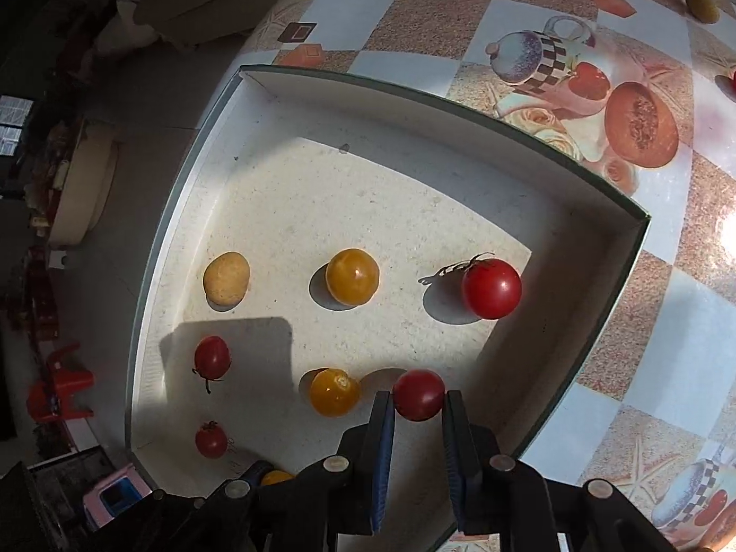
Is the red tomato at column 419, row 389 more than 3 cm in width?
No.

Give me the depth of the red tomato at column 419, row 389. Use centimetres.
12 cm.

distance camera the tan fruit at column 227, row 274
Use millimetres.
138 mm.

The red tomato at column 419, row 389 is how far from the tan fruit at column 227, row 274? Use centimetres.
11 cm.

